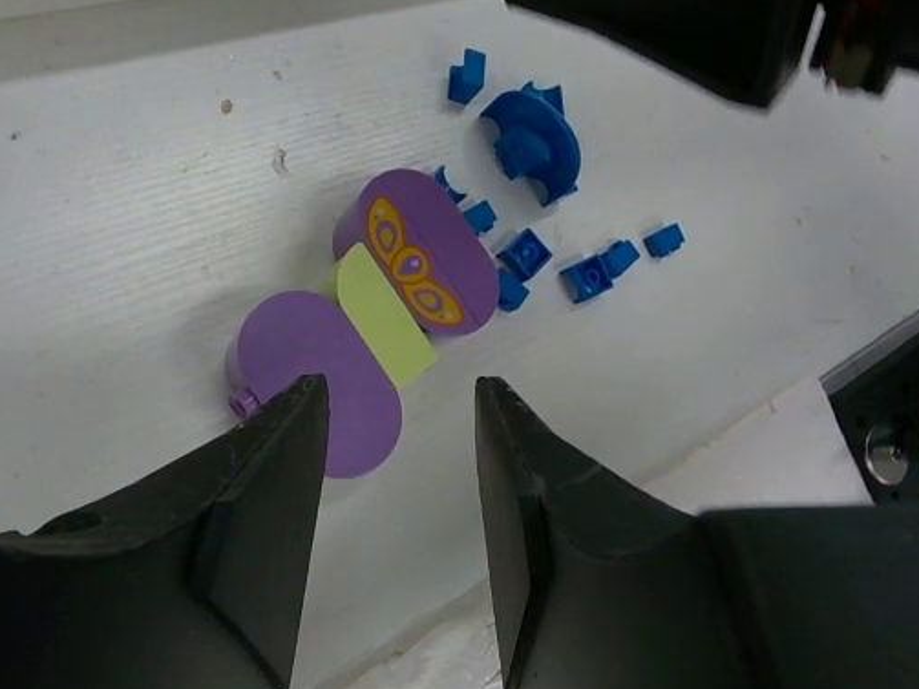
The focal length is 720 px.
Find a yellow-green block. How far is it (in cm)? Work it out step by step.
Pixel: (368, 298)
Edge pixels: (341, 259), (419, 374)
Size in the image = √((419 - 341)² + (374 - 259)²) = 139 px
True size ≈ 4.6 cm
Depth = focal length × true size / size in the image = 720 × 4.6 / 139 = 23.8 cm
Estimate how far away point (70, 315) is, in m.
0.228
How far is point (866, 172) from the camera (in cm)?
39.9
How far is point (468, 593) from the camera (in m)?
0.262
